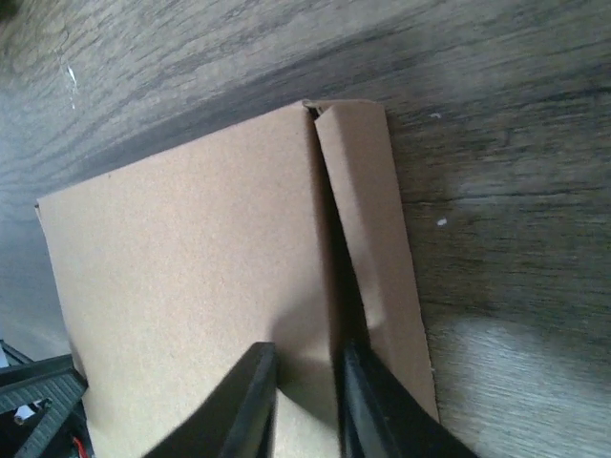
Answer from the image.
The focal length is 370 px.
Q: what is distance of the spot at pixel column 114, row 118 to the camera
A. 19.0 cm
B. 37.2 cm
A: A. 19.0 cm
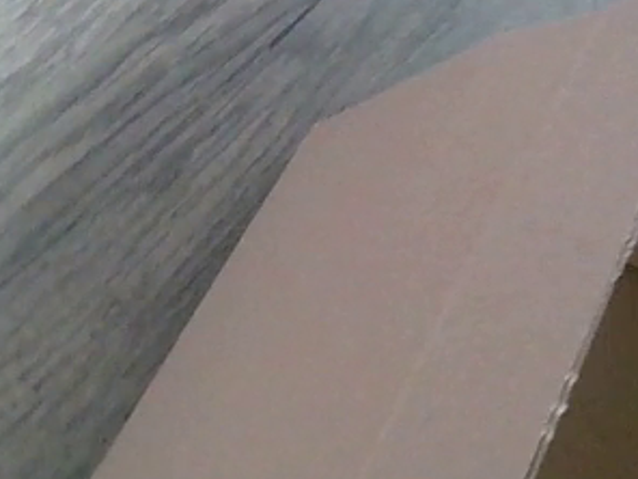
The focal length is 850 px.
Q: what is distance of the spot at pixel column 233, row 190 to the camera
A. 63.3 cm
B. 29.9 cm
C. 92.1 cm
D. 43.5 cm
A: B. 29.9 cm
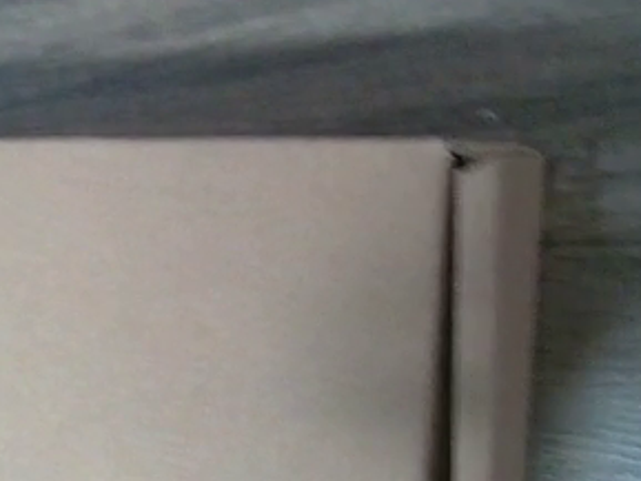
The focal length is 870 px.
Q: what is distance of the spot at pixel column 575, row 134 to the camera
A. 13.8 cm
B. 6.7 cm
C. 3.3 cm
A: A. 13.8 cm
